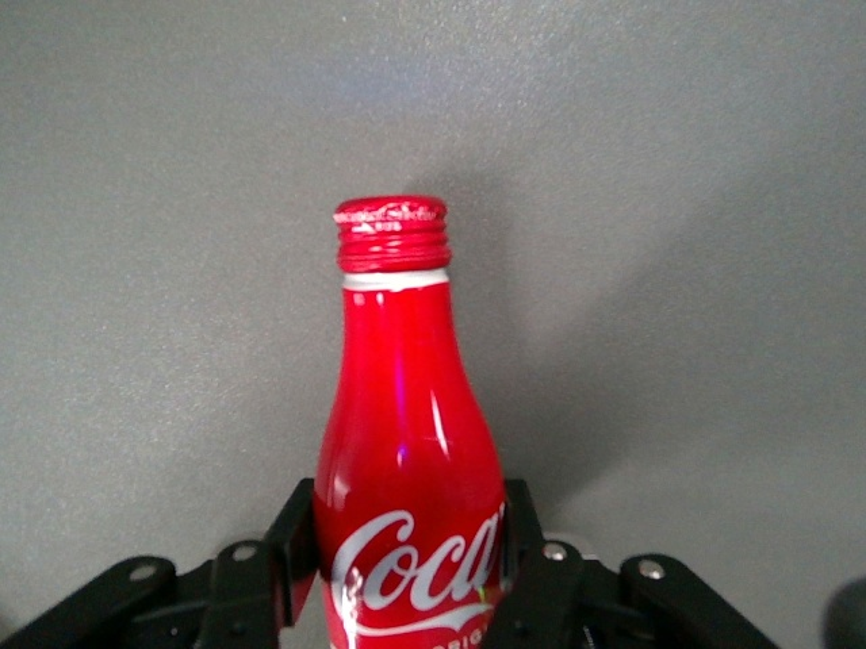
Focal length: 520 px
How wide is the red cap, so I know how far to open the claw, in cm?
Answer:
around 1.6 centimeters
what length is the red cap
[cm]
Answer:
around 2.3 centimeters
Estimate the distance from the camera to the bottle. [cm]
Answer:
around 11.1 centimeters
